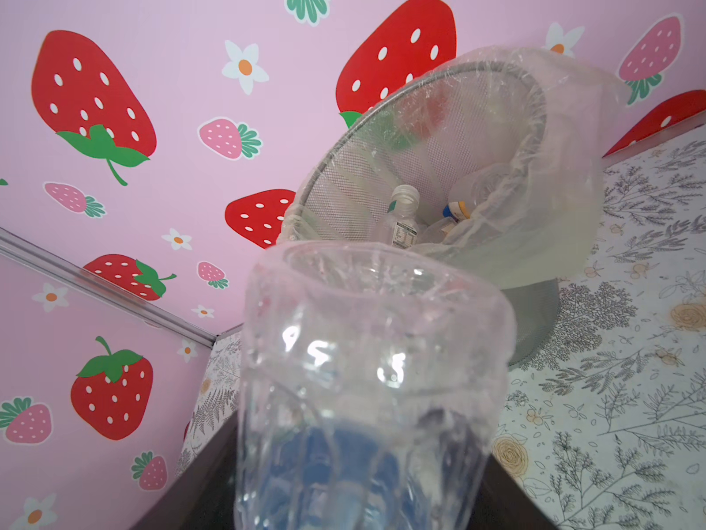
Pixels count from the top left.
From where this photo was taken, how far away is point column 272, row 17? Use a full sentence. Relative to the camera, point column 272, row 17 sits at a depth of 36.3cm.
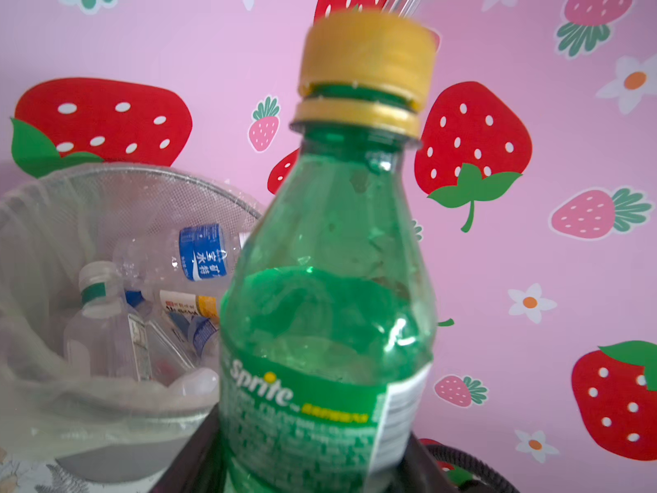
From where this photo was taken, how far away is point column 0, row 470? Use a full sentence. Relative to the camera, point column 0, row 470 sits at a depth of 26.0cm.
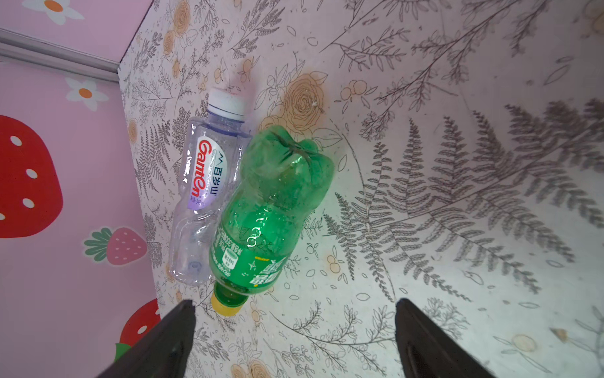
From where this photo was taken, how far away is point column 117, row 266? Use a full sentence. Relative to the camera, point column 117, row 266 sits at a depth of 39.8cm.
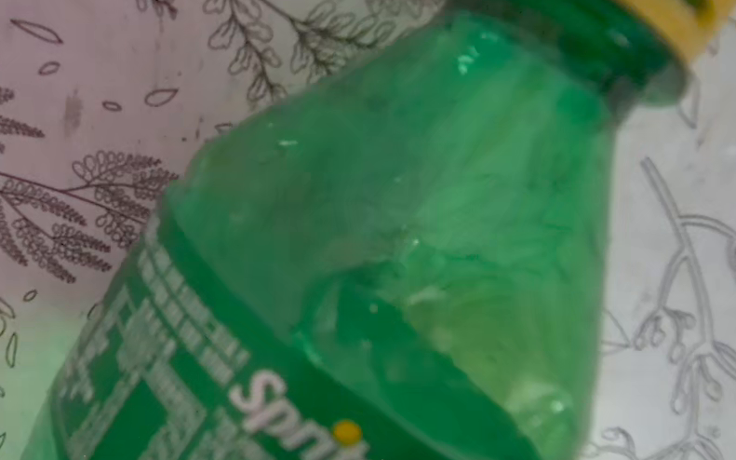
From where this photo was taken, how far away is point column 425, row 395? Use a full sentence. Relative to the camera, point column 425, row 395 sits at a depth of 6.9cm.
